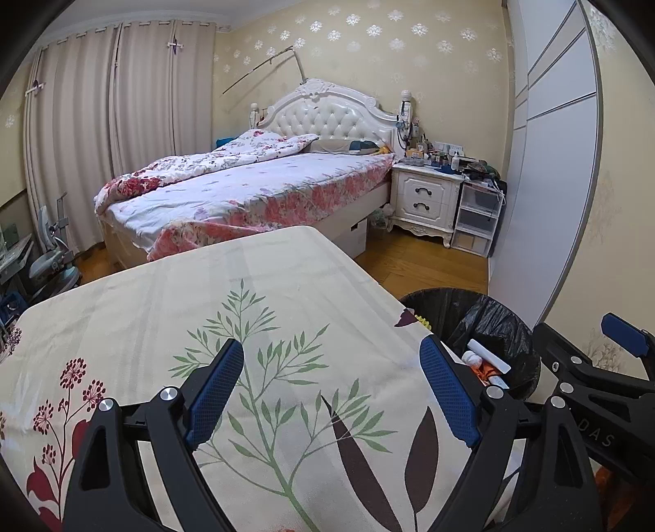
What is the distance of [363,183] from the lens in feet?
4.617

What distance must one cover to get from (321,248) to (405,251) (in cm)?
143.4

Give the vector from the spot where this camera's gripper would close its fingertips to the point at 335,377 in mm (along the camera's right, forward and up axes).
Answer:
(4, 84, -58)

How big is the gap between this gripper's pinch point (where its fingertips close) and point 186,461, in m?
0.097

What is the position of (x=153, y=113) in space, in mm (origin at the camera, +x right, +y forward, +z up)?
(-1994, 1837, 1804)

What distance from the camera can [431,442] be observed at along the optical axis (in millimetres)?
155

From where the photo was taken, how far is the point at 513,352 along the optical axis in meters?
0.329

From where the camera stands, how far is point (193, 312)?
0.284 meters

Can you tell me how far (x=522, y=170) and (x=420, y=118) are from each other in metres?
1.172

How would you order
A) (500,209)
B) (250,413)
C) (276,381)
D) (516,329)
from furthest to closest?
(500,209), (516,329), (276,381), (250,413)

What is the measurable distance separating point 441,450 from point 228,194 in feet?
2.875

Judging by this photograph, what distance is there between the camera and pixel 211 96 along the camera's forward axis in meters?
2.378

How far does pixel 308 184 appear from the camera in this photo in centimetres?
101.0

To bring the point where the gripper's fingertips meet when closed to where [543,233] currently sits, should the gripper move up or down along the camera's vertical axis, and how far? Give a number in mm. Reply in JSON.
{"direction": "up", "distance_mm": 165}

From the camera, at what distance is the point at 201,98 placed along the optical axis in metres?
2.268

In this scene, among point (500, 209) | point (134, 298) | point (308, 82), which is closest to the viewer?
point (134, 298)

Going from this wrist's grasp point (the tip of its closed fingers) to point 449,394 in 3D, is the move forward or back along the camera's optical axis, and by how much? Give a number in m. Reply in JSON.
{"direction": "back", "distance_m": 0.051}

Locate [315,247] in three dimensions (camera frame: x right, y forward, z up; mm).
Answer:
(-27, 420, 45)

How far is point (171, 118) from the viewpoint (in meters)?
2.070

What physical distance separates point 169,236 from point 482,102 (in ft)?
7.540

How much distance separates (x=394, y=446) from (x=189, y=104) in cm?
349.3

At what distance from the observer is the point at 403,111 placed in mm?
1737

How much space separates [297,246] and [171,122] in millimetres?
3016

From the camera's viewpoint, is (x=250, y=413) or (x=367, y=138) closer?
(x=250, y=413)

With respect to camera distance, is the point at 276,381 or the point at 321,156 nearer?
the point at 276,381

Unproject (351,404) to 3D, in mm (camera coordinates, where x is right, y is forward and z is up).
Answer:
(17, 191, -108)
